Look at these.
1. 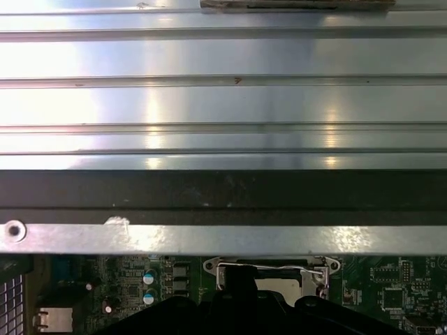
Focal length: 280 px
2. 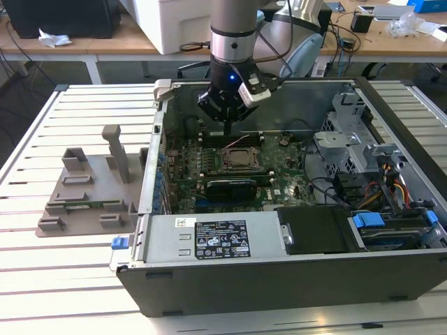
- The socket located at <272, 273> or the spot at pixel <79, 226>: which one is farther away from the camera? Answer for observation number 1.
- The socket located at <272, 273> sits farther back.
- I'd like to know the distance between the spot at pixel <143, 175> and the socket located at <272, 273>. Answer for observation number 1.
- Around 6.9 inches.
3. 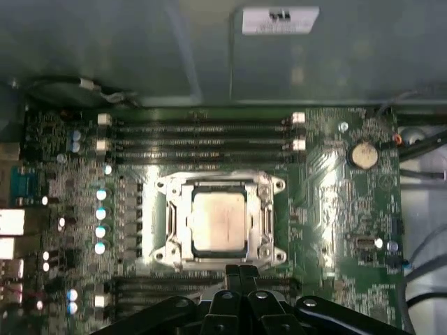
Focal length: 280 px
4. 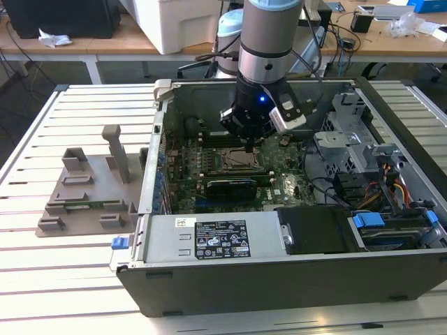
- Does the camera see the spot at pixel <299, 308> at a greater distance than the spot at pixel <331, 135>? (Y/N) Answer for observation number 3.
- N
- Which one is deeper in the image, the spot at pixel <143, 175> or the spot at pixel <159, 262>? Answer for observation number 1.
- Looks like the spot at pixel <159, 262>.
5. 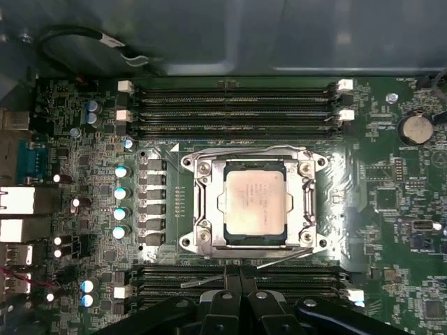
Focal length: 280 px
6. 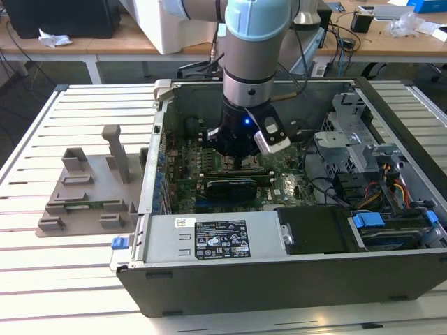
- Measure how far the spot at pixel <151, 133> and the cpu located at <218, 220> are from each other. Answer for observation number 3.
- Roughly 3.5 inches in a straight line.
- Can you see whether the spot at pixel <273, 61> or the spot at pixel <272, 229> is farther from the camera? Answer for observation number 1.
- I'd go with the spot at pixel <273, 61>.
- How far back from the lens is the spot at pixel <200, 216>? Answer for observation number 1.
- About 2.4 inches.
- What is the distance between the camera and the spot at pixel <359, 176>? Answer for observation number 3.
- It's about 8.7 inches away.
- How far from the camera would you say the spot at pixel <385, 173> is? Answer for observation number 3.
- Roughly 8.7 inches from the viewpoint.
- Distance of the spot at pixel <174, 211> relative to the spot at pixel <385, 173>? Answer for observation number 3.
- It's about 6.8 inches.
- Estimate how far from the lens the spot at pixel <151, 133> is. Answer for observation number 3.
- Looks like 8.9 inches.
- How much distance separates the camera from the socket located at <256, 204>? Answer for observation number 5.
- The depth is 7.4 inches.
